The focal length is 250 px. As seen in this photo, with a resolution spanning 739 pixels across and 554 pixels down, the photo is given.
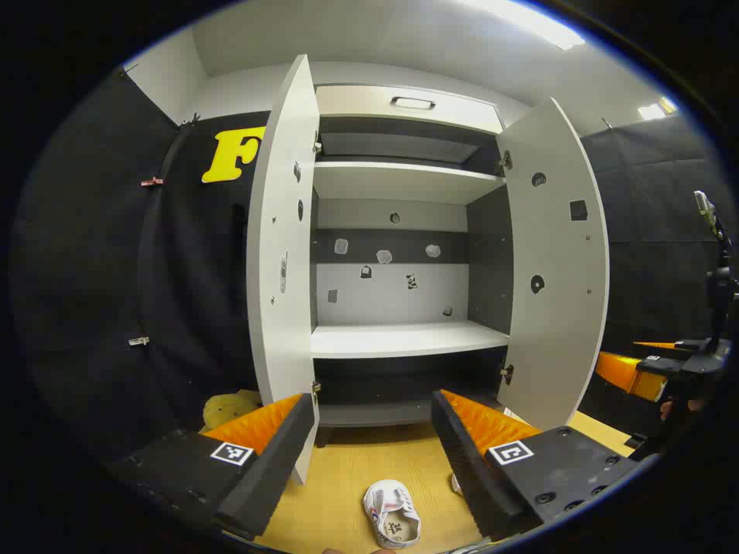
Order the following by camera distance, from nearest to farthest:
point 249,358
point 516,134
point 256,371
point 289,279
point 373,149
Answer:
point 256,371
point 289,279
point 516,134
point 373,149
point 249,358

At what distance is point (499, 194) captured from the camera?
559 mm

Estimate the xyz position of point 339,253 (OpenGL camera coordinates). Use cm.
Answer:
(-9.1, 8.2, -74.5)

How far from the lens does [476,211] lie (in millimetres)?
688

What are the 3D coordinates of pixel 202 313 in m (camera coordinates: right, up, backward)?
(-0.628, -0.154, -0.760)

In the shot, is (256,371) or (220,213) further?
(220,213)

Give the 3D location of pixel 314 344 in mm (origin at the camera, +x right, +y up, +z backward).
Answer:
(-122, -169, -517)

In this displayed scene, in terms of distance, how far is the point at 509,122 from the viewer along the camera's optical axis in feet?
1.49

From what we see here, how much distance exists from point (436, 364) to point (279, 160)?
740 mm

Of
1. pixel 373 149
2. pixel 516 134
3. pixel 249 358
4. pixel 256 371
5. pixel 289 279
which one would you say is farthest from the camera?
pixel 249 358

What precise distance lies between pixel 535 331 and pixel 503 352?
139 mm

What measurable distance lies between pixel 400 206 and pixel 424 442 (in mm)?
788

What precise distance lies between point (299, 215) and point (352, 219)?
0.38m

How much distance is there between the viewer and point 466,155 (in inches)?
26.48

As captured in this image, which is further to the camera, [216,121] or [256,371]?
[216,121]

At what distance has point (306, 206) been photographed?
433mm

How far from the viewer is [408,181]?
0.59 metres

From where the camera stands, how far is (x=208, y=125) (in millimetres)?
732

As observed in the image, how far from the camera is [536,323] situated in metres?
0.41

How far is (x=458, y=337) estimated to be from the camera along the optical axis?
551 mm

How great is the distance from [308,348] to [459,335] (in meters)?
0.37

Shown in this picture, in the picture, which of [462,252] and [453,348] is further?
[462,252]

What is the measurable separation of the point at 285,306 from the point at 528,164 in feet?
1.90
